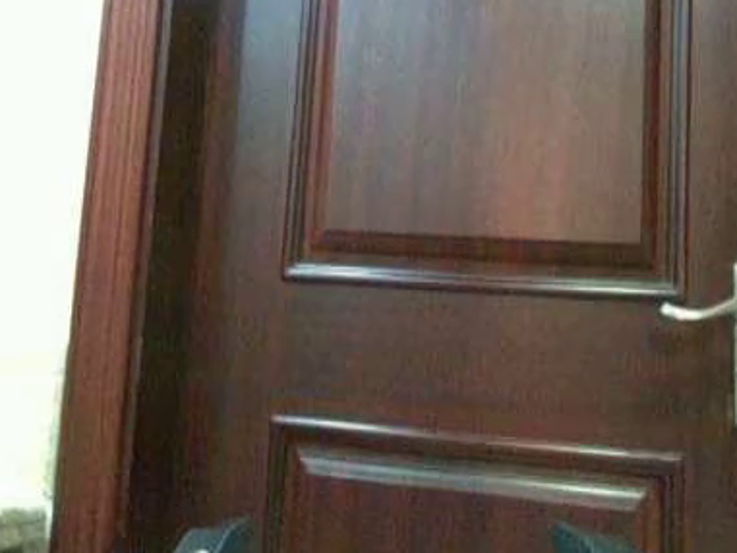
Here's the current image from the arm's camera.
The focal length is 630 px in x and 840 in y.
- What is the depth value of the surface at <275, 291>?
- The surface at <275, 291> sits about 0.741 metres away.
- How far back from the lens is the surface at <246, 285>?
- Approximately 0.747 metres.
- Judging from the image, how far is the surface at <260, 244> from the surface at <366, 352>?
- About 0.163 metres, straight-line.
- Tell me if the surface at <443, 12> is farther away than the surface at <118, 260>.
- Yes.
